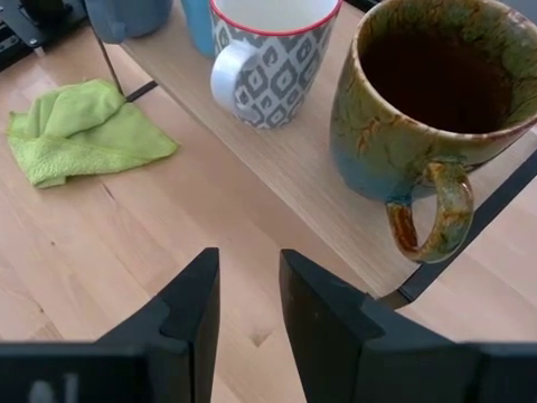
Query: If this image were rotated 180 degrees, on which side of the brown mug at (450, 84) would the handle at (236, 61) be, right or left?
Result: right
Query: To make 'the brown mug at (450, 84) is ___ the camera than the small grey-blue handled mug at (124, 18)' true, which would you put in the blank, closer to or farther from?
Result: closer to
Query: If this photo were flipped horizontally, left to right, would the handle be on the left or right side of the small grey-blue handled mug at (124, 18)?
Result: left
Query: To make the small grey-blue handled mug at (124, 18) bump the white mug at (271, 33) by a sideways shove, should the shove go rightward or leftward, as the camera sees it?
Result: rightward
